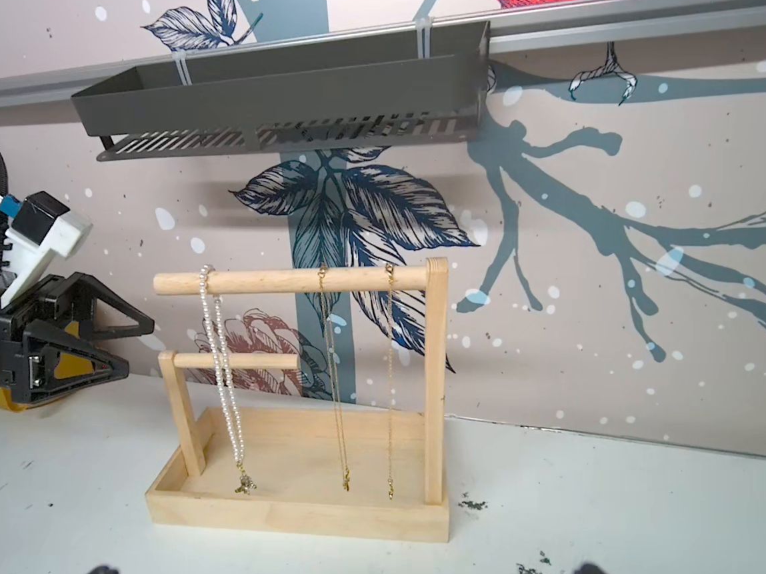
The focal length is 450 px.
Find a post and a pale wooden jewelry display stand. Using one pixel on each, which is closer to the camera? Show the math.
Post: pixel (439, 271), depth ≈ 33.4 cm
Pale wooden jewelry display stand: pixel (350, 513), depth ≈ 42.8 cm
Depths: 33.4 < 42.8
Answer: post
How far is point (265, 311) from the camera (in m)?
0.67
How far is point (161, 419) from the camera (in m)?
0.64
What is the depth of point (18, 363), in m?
0.36
